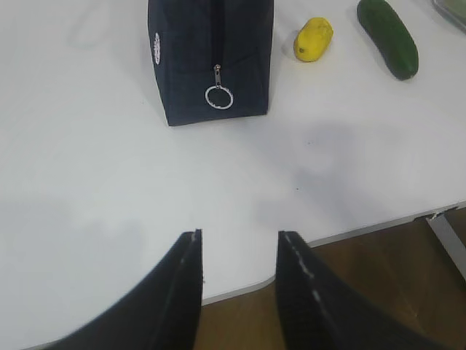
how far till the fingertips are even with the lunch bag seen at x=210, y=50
Close to 25 cm.

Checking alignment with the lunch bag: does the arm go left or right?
Easy: left.

